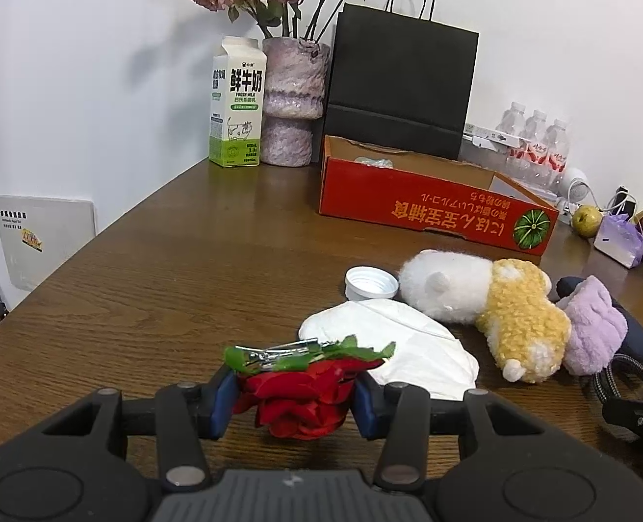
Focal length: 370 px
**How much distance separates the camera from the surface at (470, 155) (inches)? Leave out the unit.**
25.8

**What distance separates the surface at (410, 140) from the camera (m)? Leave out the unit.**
0.634

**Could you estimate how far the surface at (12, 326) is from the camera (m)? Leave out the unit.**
0.180

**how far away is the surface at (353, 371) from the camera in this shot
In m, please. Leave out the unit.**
0.128

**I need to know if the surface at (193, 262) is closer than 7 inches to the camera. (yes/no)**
No

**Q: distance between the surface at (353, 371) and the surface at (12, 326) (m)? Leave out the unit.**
0.227

